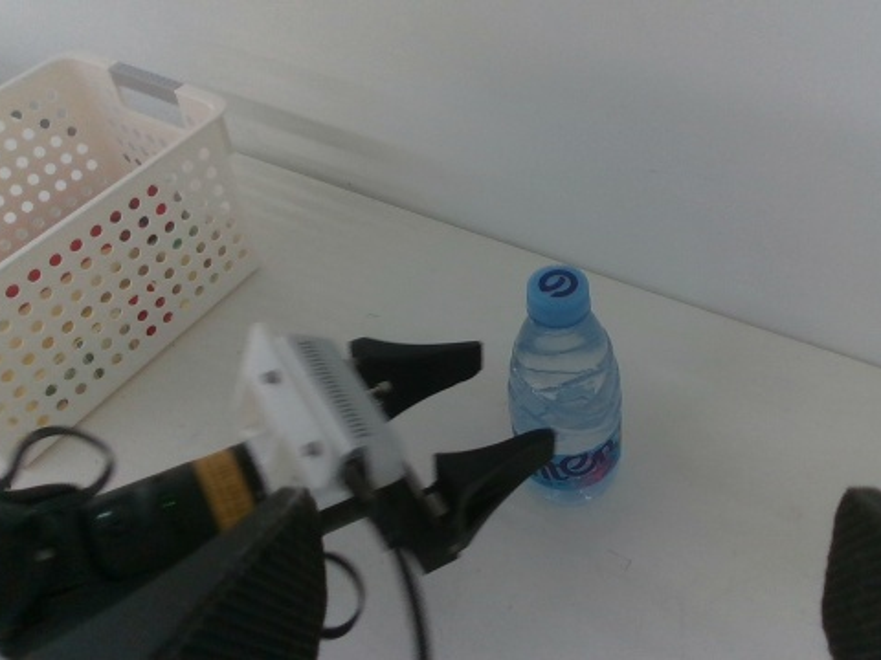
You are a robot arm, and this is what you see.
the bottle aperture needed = 61 mm
